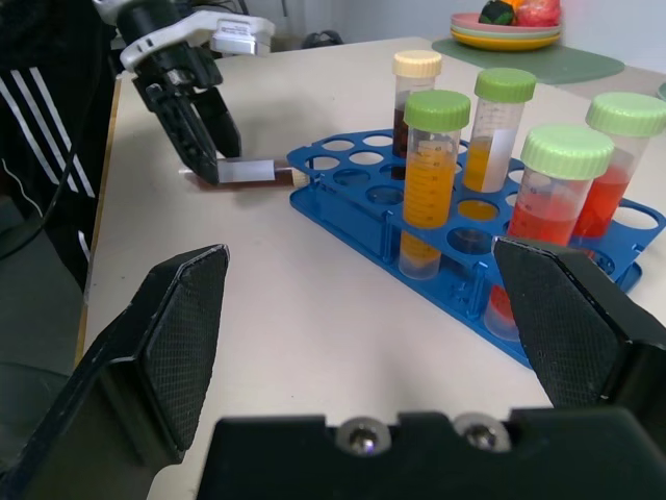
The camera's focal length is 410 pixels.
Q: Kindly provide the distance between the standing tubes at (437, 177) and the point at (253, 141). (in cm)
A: Somewhere around 28.8 centimeters.
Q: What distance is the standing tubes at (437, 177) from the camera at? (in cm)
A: Its depth is about 22.8 centimeters.
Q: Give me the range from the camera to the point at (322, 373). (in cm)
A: Approximately 22.0 centimeters.
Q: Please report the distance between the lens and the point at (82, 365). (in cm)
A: Roughly 6.0 centimeters.
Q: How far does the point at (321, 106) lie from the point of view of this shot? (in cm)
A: The camera is 54.5 centimeters from the point at (321, 106).
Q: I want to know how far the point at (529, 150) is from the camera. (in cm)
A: About 17.4 centimeters from the camera.
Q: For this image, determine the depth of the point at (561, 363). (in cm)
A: The camera is 7.5 centimeters from the point at (561, 363).
